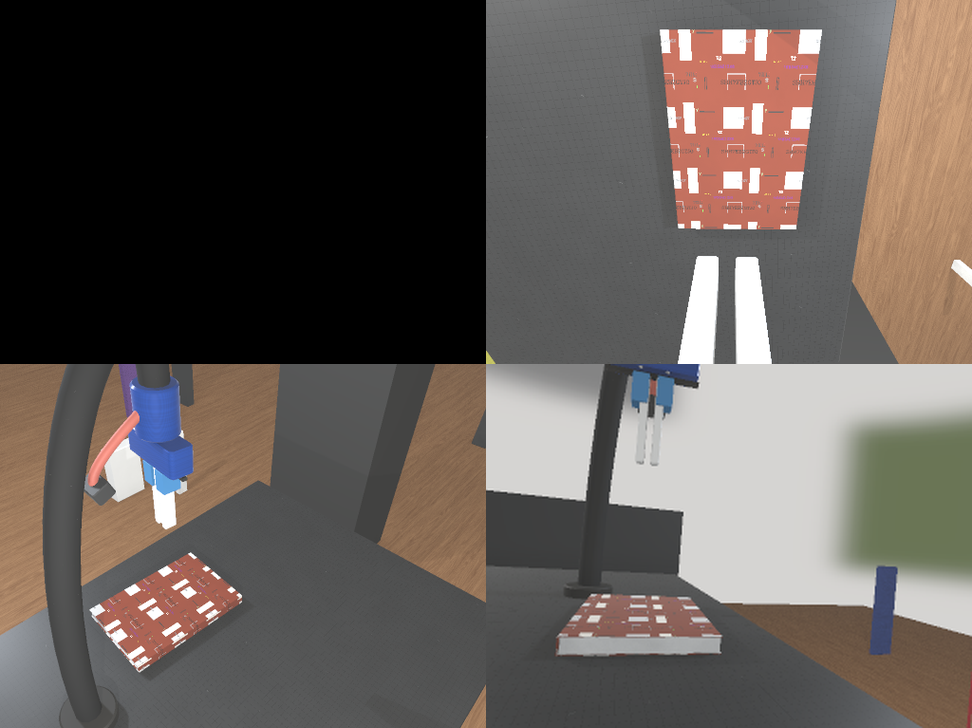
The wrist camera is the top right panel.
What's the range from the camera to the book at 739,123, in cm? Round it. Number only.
30
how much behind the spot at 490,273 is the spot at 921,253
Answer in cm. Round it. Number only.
100
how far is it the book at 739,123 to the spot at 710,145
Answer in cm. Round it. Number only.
4
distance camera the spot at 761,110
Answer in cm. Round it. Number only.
30
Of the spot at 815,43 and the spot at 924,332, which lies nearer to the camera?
spot at 815,43
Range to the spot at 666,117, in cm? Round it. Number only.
32
